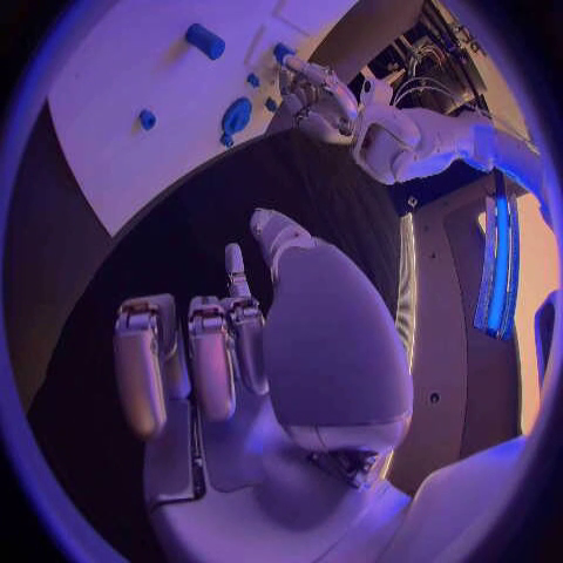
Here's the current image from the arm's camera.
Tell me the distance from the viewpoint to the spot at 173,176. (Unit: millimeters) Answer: Roughly 210 millimeters.
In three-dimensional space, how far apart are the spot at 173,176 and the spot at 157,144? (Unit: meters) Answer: Roughly 0.079 meters.
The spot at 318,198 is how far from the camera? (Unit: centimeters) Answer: Roughly 98.1 centimeters.
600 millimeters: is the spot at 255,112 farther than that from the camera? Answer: No.
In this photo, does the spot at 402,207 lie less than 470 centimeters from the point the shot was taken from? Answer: Yes.
